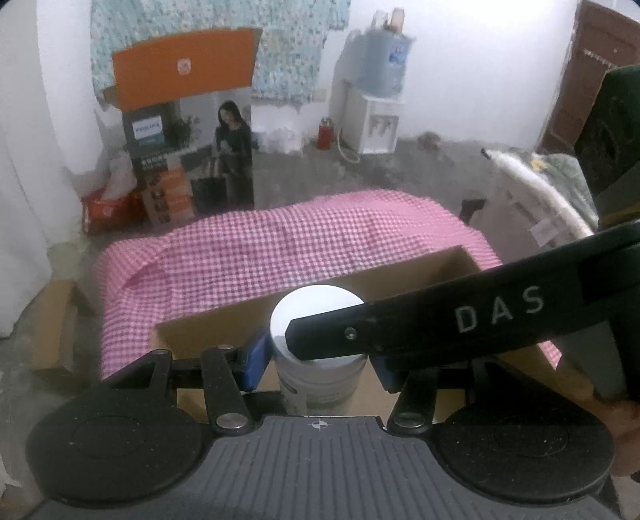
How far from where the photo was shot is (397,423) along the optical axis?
63 millimetres

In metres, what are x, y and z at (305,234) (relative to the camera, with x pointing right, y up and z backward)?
(-0.027, 0.045, -0.420)

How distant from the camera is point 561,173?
2.061 feet

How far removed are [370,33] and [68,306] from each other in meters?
1.725

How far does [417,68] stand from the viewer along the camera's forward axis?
1493 mm

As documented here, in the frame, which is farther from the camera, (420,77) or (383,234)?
(420,77)

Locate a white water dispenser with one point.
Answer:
(376, 120)

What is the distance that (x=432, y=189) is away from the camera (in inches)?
57.96

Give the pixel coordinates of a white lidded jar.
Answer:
[318,304]

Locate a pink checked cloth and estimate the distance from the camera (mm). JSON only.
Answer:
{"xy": [288, 248], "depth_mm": 410}

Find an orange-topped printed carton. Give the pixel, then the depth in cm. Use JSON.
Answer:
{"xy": [188, 132], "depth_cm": 84.2}

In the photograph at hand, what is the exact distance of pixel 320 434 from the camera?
0.198 ft

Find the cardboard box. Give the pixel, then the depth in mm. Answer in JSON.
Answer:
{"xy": [404, 280], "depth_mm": 302}

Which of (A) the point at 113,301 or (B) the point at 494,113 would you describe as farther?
(B) the point at 494,113

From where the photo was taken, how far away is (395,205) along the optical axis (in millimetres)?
514

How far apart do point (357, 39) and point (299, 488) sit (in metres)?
1.784

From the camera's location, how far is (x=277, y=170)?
1.393 metres

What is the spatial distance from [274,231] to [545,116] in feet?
9.879

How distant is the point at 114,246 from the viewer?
1.224 feet

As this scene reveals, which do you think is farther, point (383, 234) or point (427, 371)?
point (383, 234)

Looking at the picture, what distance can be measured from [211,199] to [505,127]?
2.332m

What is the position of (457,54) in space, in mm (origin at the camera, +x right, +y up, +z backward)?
(850, 1365, -1461)
